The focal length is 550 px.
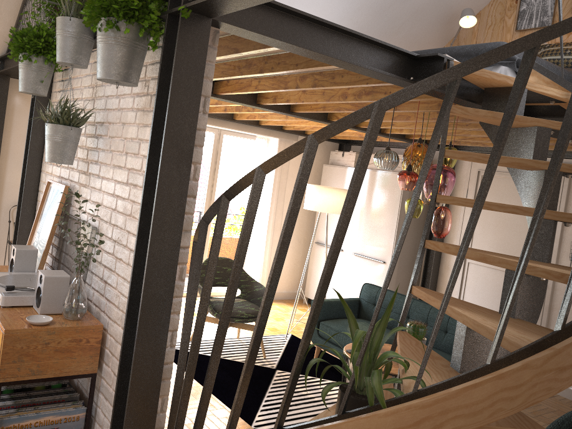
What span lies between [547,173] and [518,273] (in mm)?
333

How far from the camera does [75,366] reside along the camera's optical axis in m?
2.56

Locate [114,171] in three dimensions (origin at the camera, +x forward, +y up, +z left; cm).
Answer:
(274, 21, 86)

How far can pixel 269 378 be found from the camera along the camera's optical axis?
16.1ft

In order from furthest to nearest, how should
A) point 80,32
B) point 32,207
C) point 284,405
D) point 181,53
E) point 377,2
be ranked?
point 377,2 > point 32,207 > point 80,32 > point 181,53 > point 284,405

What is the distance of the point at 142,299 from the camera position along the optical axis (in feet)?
6.99

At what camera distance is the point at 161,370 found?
2.23 metres

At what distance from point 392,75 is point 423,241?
33.2 inches

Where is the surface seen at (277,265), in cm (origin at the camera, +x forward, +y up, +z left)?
(197, -18, 3)

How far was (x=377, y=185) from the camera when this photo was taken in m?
6.97

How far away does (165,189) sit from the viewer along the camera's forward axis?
6.95 ft

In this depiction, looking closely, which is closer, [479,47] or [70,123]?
[70,123]

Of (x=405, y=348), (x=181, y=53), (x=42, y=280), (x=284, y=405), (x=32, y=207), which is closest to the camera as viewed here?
(x=284, y=405)

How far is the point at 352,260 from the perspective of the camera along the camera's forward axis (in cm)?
724

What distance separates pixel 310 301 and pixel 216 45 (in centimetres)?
603

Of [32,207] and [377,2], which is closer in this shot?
[32,207]

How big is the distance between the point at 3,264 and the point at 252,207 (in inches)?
182

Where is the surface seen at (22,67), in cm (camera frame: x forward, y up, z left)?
(346, 94, 168)

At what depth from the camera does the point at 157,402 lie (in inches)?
88.0

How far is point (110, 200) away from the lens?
2.76 m

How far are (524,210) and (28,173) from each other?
321 cm

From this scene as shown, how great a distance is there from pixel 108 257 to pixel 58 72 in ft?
4.67

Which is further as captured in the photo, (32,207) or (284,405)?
(32,207)
